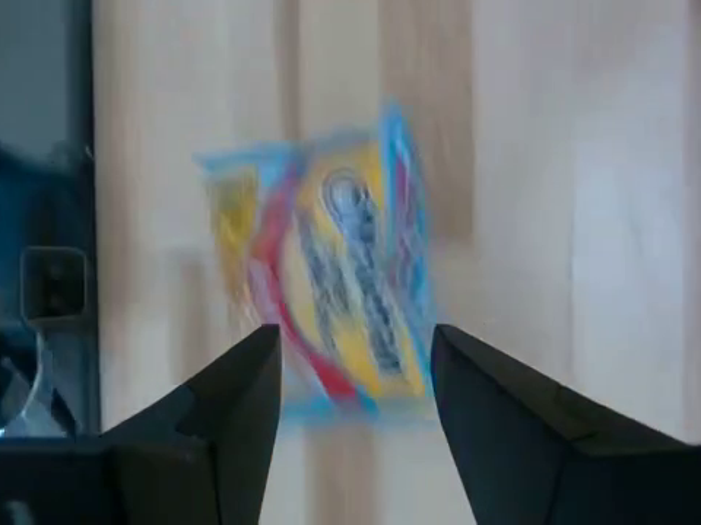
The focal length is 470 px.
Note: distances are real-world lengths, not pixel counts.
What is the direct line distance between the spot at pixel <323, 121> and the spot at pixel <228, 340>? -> About 5.4 inches.
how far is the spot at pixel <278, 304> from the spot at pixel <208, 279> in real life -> About 3.2 inches.
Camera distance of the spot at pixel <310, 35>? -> About 10.3 inches.
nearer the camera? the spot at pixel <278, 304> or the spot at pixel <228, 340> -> The spot at pixel <278, 304>.
